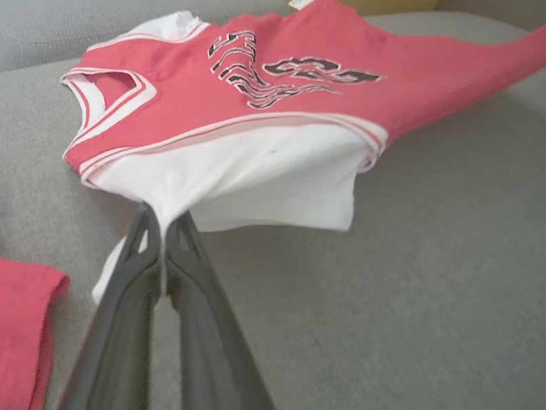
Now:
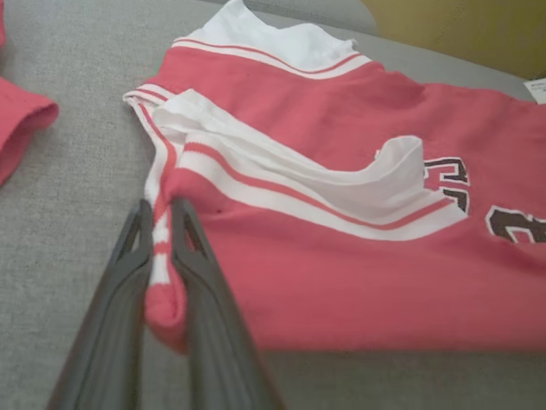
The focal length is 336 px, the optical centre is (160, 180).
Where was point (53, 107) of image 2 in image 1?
[65, 279]
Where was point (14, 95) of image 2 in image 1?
[20, 277]
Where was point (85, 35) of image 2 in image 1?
[46, 157]
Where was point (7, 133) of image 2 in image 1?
[37, 333]
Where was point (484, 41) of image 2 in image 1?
out of view
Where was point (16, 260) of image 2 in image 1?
out of view
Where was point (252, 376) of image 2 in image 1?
on the gripper
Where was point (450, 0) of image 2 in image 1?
out of view
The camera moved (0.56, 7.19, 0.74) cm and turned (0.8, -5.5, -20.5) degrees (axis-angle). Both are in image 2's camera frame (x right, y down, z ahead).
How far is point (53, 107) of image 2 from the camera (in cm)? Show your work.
Match in image 1: (65, 279)
Lens distortion: small
Without the rotation = (65, 279) rotated by (-0.8, 5.5, 20.5) degrees = (70, 248)
Disparity in y = 248 − 107 = 141 px
Pixels from centre = 248 − 180 = 68 px
Depth = (focal length × move down − pixels from centre × move ahead) ÷ disparity = (336 × 7.19 − 68 × 0.74) ÷ 141 = (2415.84 − 50.32) ÷ 141 = 2365.52 ÷ 141 = 16.8 cm
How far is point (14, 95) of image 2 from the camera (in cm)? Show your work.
Match in image 1: (20, 277)
Lens distortion: small
Without the rotation = (20, 277) rotated by (-0.8, 5.5, 20.5) degrees = (31, 230)
Disparity in y = 230 − 95 = 135 px
Pixels from centre = 230 − 180 = 50 px
Depth = (focal length × move down − pixels from centre × move ahead) ÷ disparity = (336 × 7.19 − 50 × 0.74) ÷ 135 = (2415.84 − 37) ÷ 135 = 2378.84 ÷ 135 = 17.6 cm
